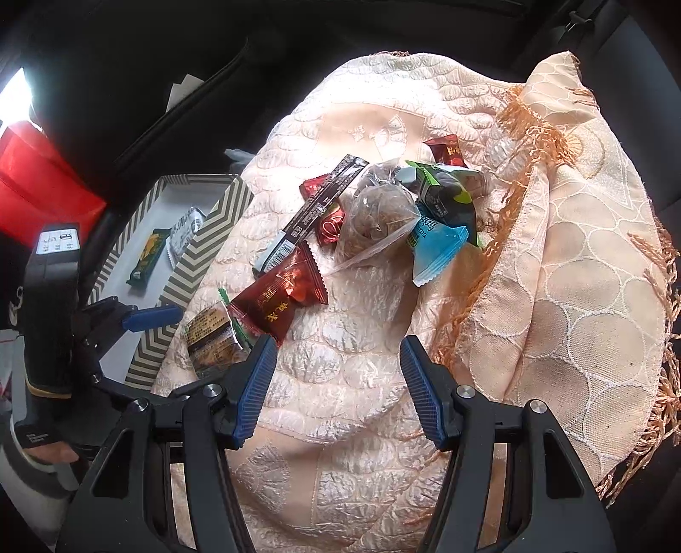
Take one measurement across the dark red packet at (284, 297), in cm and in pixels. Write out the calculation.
Real span ≈ 6.9 cm
Endpoints: (248, 329), (318, 269)
Apparent span = √((318 - 248)² + (329 - 269)²) = 92 px
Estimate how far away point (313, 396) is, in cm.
16.9
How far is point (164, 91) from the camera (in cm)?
28.7
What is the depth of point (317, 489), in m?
0.141
